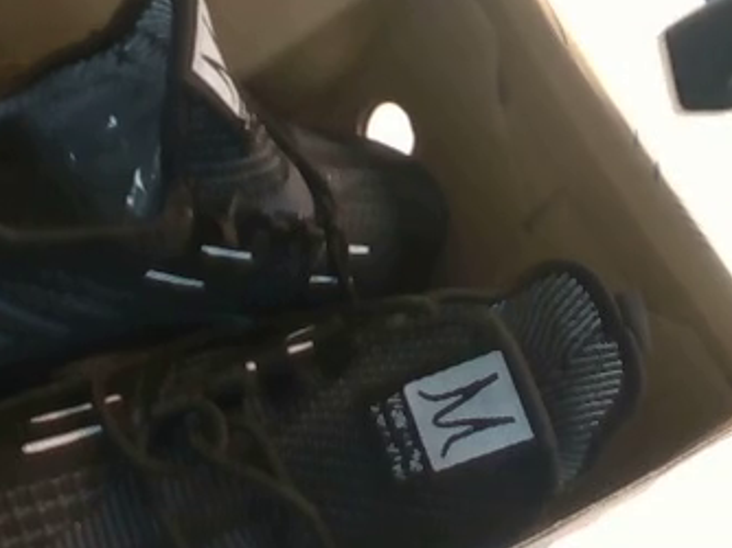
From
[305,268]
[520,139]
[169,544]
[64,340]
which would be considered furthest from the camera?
[520,139]

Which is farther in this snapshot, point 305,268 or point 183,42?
point 305,268

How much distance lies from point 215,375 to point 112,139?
0.069 m

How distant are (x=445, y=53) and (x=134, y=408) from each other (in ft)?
0.711

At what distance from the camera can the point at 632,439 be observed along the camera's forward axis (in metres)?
0.469

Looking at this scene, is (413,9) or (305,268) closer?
(305,268)

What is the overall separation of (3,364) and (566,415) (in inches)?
6.09

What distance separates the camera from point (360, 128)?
536 millimetres

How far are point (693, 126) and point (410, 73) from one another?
34.3cm

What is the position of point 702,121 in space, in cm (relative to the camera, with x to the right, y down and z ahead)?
(20.8, -9.4, 81.6)

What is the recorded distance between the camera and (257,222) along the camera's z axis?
0.398 meters

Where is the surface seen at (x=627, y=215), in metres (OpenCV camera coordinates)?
(0.091, -0.020, 0.457)

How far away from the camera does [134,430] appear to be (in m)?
0.335

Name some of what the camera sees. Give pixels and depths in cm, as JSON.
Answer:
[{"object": "box", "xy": [630, 165], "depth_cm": 45.3}]

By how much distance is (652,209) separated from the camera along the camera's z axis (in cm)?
45.0

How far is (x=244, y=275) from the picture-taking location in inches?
15.99

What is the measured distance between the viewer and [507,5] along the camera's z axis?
18.78 inches

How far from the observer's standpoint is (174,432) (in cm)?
33.9
